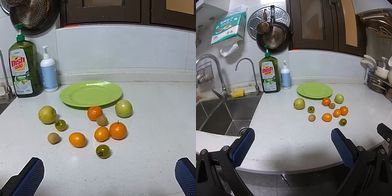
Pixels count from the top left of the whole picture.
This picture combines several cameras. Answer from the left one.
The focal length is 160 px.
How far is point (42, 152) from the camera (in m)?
0.325
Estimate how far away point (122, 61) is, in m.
0.666
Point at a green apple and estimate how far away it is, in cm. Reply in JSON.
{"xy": [123, 108], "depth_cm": 42.8}
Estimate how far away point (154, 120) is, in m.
0.433
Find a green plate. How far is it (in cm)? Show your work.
Pixel: (91, 94)
Edge pixels: (60, 99), (121, 89)
Span in pixels = sqrt((121 - 60)**2 + (99 - 89)**2) = 62 px
Actual span ~ 21.9 cm
Depth = focal length * actual span / span in pixels = 160 * 21.9 / 62 = 56.5 cm
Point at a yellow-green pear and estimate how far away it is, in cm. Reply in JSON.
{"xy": [47, 114], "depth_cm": 39.9}
